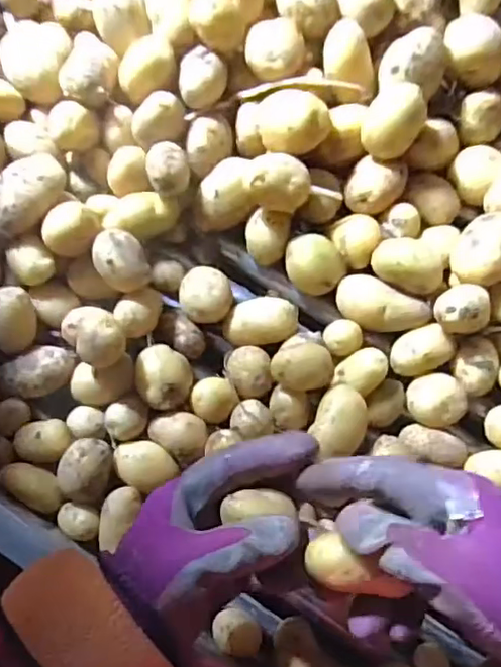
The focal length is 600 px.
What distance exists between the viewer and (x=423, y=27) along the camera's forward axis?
44.6 centimetres

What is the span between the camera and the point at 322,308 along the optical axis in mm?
459

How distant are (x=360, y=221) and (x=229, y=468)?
21.9 cm

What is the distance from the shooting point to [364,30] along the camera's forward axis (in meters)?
0.459

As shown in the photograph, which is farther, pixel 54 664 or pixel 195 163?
pixel 195 163

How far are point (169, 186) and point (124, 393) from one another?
0.146 meters

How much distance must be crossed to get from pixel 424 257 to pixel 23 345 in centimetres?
28.2

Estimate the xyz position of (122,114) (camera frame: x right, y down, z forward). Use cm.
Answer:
(-9.4, -15.5, 45.6)

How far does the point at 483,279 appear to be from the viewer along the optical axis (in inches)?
16.59

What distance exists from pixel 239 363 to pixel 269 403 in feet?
0.114

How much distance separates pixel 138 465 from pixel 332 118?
27.9 cm

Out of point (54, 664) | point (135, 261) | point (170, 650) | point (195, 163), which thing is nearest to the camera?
point (54, 664)

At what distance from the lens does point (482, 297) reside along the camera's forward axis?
41.3 cm

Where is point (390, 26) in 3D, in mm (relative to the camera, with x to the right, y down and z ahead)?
(96, -211, 471)

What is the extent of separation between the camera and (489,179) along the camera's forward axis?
1.503 feet

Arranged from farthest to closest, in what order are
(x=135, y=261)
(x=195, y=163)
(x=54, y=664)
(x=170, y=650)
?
(x=195, y=163) > (x=135, y=261) > (x=170, y=650) > (x=54, y=664)

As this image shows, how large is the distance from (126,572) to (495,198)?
349 mm

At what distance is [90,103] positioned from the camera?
452 millimetres

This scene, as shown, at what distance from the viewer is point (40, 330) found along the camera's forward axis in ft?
1.446

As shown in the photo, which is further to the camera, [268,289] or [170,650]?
[268,289]

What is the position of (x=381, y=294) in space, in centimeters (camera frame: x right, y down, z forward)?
(8.9, -2.5, 43.6)

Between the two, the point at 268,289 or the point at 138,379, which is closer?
the point at 138,379

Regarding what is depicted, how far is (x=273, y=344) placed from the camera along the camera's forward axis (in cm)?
43.7
